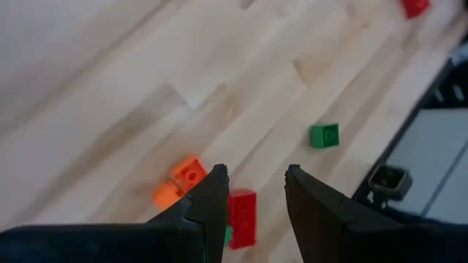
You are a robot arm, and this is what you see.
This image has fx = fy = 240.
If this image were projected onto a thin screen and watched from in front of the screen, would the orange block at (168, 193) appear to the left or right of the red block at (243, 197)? Left
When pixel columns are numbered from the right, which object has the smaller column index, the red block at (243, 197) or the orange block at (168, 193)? The red block
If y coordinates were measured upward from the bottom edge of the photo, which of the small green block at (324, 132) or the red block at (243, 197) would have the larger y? The small green block
